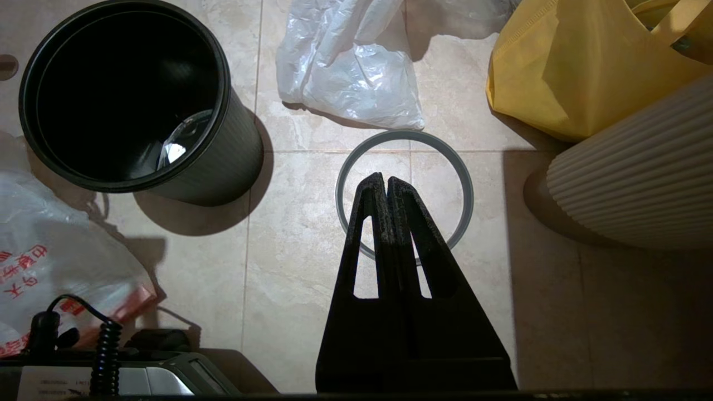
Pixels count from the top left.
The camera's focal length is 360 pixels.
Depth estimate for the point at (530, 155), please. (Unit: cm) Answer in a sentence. Relative to the camera, the point at (530, 155) sits at a depth of 67.8 cm.
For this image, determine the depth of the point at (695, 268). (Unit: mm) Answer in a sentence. The depth of the point at (695, 268) is 650 mm.
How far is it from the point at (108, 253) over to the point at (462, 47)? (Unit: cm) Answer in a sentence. Measured in 3D, the distance from the point at (108, 253) to the point at (462, 47) is 77.5 cm.
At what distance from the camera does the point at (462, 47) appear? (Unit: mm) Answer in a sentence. In camera coordinates, the point at (462, 47) has a depth of 714 mm.
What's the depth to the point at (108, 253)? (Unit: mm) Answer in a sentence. The depth of the point at (108, 253) is 637 mm.
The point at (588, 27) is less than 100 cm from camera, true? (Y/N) Y
